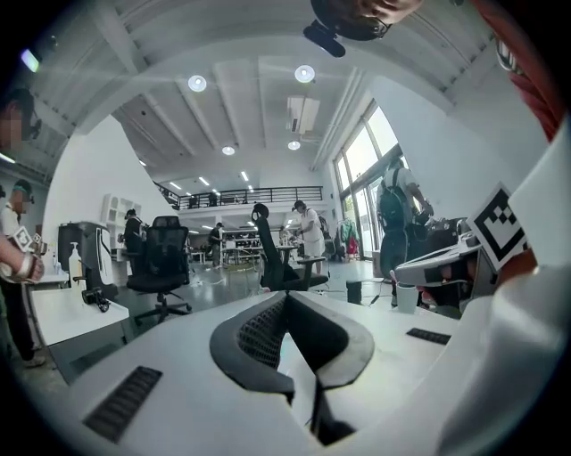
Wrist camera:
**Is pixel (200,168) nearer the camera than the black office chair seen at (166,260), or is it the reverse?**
Comparing pixel (200,168) and the black office chair seen at (166,260), the smaller distance from the camera belongs to the black office chair seen at (166,260).

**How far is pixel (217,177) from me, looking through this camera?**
The z-distance from the camera to pixel (217,177) is 6.75 m.

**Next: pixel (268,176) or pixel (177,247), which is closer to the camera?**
Between pixel (268,176) and pixel (177,247), the one closer to the camera is pixel (177,247).

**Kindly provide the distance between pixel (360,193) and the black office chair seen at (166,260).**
The distance from pixel (360,193) to the black office chair seen at (166,260) is 5.68 m.

